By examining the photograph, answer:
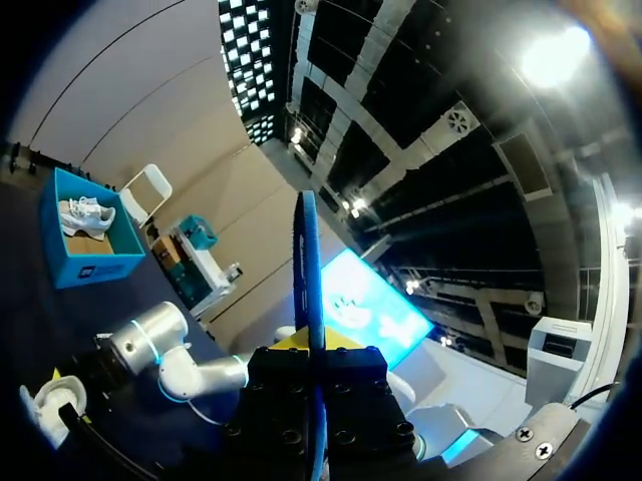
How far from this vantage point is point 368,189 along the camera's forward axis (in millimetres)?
6171

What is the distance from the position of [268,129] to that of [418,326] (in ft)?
25.78

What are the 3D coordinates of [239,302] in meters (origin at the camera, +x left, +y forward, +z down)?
(0.829, 2.056, 0.590)

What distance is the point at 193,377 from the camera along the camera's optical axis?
31.6 cm

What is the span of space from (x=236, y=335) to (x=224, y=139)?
230.0 cm

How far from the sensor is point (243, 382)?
0.46m

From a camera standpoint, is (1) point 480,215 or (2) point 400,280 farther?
(2) point 400,280

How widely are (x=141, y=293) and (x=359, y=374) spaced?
867mm

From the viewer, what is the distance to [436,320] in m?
6.88

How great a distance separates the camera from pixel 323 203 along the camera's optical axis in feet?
26.84

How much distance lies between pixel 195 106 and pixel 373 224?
20.896 ft

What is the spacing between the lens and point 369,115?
14.049ft

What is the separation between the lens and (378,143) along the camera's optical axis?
4711 mm

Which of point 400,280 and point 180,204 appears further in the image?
point 400,280

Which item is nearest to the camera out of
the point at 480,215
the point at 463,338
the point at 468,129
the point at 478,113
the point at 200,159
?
the point at 200,159

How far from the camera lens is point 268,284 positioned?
2126mm

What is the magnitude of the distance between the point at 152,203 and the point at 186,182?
1.685ft

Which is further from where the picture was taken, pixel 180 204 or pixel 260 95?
pixel 260 95

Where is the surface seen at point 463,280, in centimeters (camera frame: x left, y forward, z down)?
(-423.4, 508.9, 100.3)

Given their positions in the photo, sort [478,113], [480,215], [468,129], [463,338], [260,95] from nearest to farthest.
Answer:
[478,113] → [468,129] → [480,215] → [260,95] → [463,338]

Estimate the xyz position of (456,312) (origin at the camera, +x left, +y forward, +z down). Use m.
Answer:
(-4.829, 6.021, 2.324)

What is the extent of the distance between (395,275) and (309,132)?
6043 mm

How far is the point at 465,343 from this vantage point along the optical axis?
6102 mm
